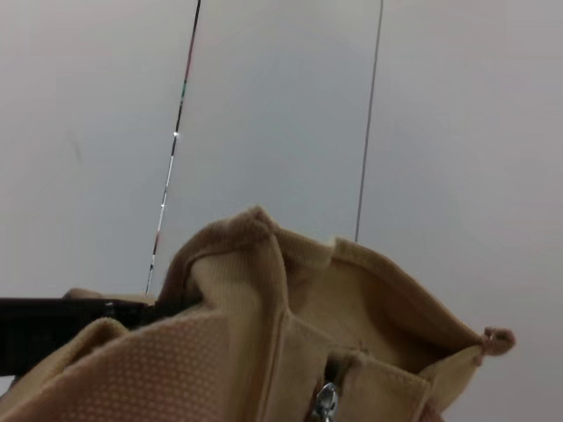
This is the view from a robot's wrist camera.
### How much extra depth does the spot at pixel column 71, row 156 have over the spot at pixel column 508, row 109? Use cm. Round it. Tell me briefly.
22 centimeters.

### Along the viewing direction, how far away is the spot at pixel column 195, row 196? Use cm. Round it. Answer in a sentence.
I'd estimate 84 centimeters.

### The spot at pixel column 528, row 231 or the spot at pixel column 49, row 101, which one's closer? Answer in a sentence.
I'd say the spot at pixel column 528, row 231.

